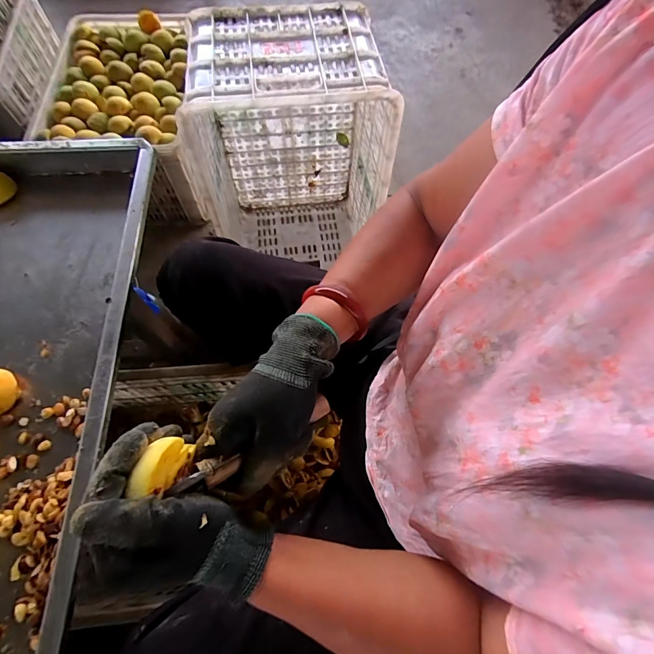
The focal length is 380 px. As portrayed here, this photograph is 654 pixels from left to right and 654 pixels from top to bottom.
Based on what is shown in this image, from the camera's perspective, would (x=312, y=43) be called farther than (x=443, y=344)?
Yes

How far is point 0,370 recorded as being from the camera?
498mm

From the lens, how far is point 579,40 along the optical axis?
217 mm

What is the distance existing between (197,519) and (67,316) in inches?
17.49

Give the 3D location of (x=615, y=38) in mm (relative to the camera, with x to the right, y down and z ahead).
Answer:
(144, -144, 189)

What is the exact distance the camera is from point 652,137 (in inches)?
7.04

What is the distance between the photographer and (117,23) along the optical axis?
3.275 feet

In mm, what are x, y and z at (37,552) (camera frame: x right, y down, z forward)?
(-312, 243, 414)

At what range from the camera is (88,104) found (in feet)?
3.037

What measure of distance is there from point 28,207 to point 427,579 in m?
0.787

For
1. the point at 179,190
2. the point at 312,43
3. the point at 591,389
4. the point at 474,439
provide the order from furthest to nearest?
the point at 179,190
the point at 312,43
the point at 474,439
the point at 591,389

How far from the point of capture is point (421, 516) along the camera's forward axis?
1.013ft

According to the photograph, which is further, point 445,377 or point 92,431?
point 92,431

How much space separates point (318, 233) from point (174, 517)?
924 millimetres

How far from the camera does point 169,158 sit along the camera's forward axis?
0.888 meters

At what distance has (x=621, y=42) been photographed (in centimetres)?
18.8

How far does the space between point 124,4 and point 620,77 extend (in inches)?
78.75

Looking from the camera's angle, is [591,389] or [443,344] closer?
[591,389]

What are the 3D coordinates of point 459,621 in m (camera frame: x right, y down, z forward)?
(0.094, 0.208, 0.269)

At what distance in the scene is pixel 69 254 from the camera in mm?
595

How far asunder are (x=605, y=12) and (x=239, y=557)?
1.266 ft

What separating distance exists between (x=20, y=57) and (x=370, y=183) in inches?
40.52

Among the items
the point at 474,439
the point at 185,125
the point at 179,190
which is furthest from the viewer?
the point at 179,190
